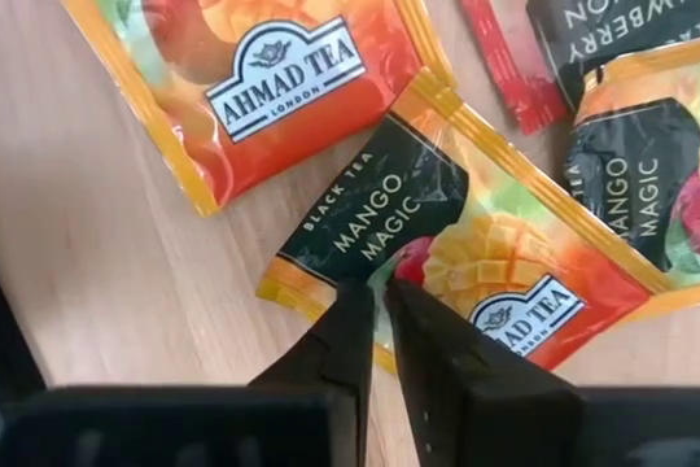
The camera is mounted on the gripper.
In the end effector frame, what up/down move lines me up with the orange-edged red tea sachet at (x=442, y=214), in mm?
26 mm up
Give me the side offset to the orange-edged red tea sachet at (x=442, y=214), measured from the fingertips. Give it in mm.
11 mm right
